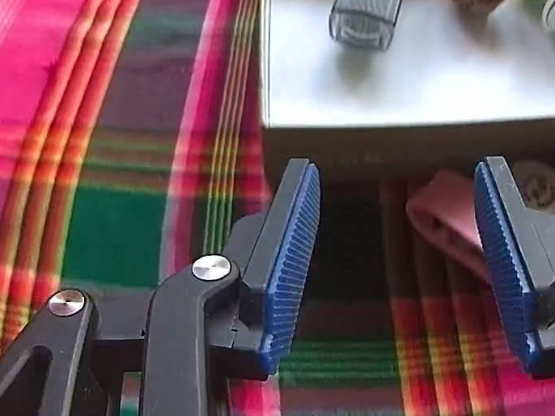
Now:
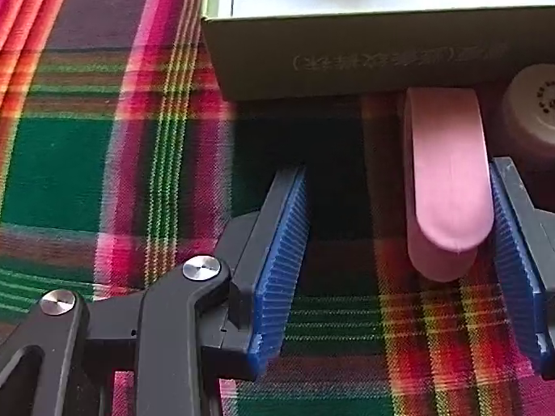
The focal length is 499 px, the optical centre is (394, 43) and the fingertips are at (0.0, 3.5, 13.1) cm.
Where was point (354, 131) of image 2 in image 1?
[374, 212]
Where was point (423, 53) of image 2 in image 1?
[430, 151]
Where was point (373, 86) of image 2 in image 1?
[388, 174]
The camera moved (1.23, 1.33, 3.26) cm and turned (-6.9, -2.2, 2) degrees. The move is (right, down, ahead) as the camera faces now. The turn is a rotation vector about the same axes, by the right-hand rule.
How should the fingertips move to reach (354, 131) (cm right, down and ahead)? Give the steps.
Match in image 1: (374, 212)
Lens distortion: small
Corrected for the turn = (374, 212) rotated by (6.9, 2.2, -2) degrees = (398, 148)
Disparity in x = 398 − 354 = 44 px
Pixels from centre = 398 − 394 = 4 px
Depth = (focal length × move right − pixels from centre × move ahead) ÷ disparity = (499 × 1.23 − 4 × 3.26) ÷ 44 = (613.77 − 13.04) ÷ 44 = 600.73 ÷ 44 = 13.7 cm
Right of the camera = (x − centre x) × depth ÷ focal length = (354 − 394) × 13.7 ÷ 499 = -1.1 cm
Down from the camera = (y − centre y) × depth ÷ focal length = (131 − 43) × 13.7 ÷ 499 = 2.4 cm
Offset = (right, down, depth) − fingertips = (-1.1, 2.4, 13.7) − (0.0, 3.5, 13.1) = (-1.1, -1.1, 0.6) cm
Between the fingers? maybe
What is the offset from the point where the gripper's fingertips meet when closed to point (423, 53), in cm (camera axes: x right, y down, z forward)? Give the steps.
Match in image 1: (430, 151)
Lens distortion: too large to triangulate
Estimated depth ≈ 12.9 cm
Right of the camera = (x − centre x) × depth ÷ focal length = (423 − 394) × 12.9 ÷ 499 = 0.7 cm
Down from the camera = (y − centre y) × depth ÷ focal length = (53 − 43) × 12.9 ÷ 499 = 0.3 cm
Offset = (right, down, depth) − fingertips = (0.7, 0.3, 12.9) − (0.0, 3.5, 13.1) = (0.7, -3.2, -0.2) cm
Between the fingers? no
